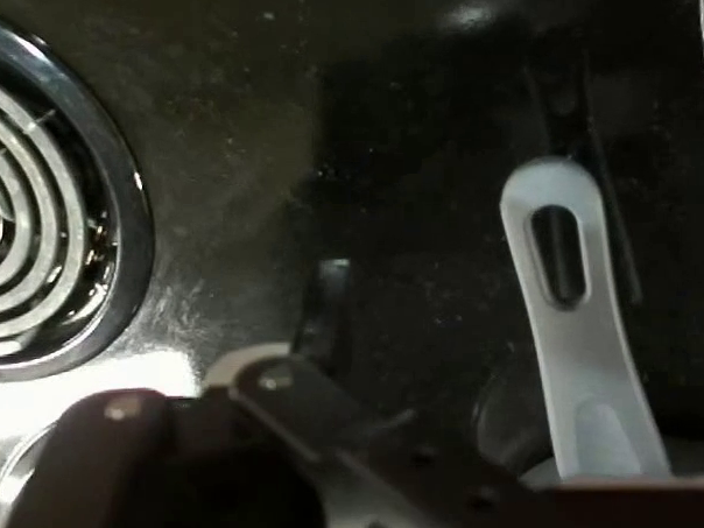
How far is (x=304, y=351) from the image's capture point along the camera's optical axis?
0.132m

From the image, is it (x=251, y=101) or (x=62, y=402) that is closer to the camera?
(x=251, y=101)

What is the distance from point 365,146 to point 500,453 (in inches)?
6.28

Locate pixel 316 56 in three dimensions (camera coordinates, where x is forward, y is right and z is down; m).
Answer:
(0.329, -0.013, -0.080)

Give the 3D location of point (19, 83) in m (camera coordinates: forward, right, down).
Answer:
(0.357, -0.134, -0.074)

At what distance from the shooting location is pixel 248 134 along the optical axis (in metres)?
0.350

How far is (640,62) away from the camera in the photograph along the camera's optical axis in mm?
302

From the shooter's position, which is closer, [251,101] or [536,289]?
[536,289]

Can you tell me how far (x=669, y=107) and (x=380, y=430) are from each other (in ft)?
0.824

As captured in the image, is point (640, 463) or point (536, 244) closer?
point (536, 244)

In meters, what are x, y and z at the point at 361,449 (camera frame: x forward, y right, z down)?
(0.095, 0.001, 0.020)

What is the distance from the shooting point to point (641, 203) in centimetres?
32.7

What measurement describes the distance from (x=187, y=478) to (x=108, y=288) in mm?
295

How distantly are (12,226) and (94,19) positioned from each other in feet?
0.340

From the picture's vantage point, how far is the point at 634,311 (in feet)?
1.146

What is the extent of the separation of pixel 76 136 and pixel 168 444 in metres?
0.282

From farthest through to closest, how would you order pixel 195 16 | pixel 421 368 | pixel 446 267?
pixel 421 368, pixel 446 267, pixel 195 16

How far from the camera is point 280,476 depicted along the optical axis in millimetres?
118

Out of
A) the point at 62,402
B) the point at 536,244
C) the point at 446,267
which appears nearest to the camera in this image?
the point at 536,244

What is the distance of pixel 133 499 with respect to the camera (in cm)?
9.5

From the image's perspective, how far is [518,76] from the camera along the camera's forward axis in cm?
31.4

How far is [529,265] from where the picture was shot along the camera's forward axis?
0.817 ft

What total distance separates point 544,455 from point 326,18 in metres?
0.218
